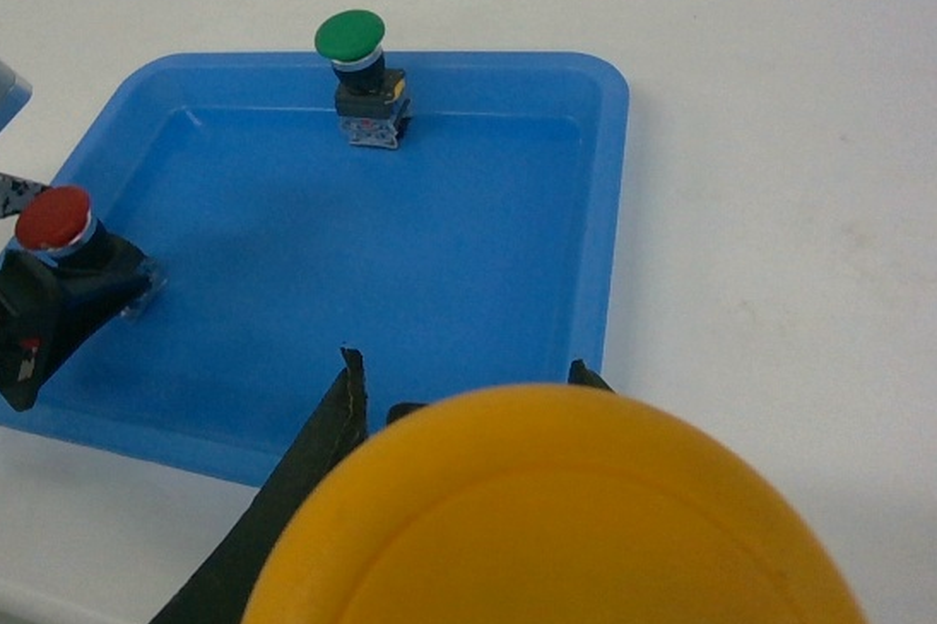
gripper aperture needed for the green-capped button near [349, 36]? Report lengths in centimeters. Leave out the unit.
3.6

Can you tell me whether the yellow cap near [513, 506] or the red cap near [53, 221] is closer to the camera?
yellow cap

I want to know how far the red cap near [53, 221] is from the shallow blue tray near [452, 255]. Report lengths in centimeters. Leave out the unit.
19.2

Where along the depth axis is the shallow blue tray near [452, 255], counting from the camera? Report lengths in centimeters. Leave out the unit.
34.9

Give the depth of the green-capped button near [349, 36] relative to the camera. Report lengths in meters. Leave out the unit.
0.354

